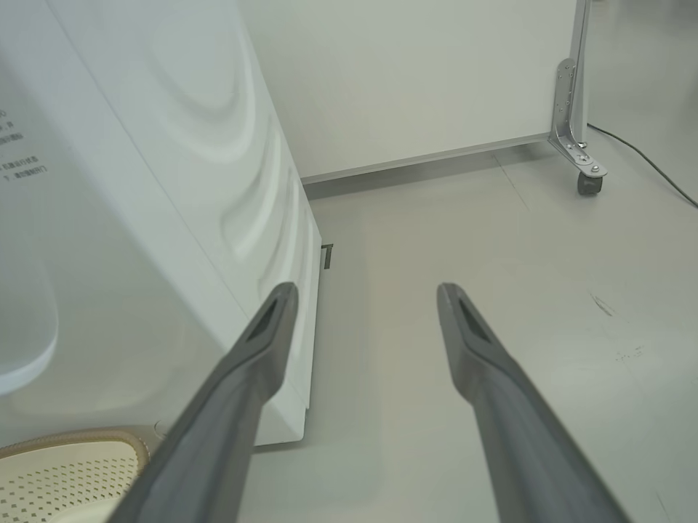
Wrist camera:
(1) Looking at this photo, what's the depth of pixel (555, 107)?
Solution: 79.7 cm.
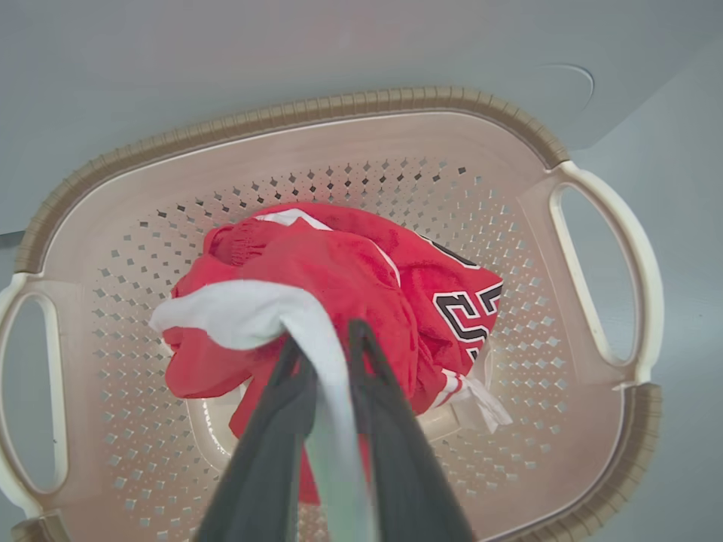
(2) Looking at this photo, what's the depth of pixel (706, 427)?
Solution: 37.6 cm.
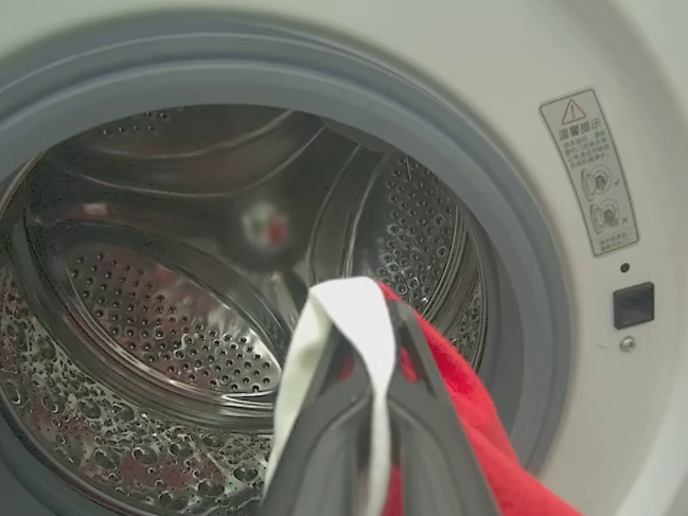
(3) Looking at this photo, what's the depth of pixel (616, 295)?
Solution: 21.5 cm.
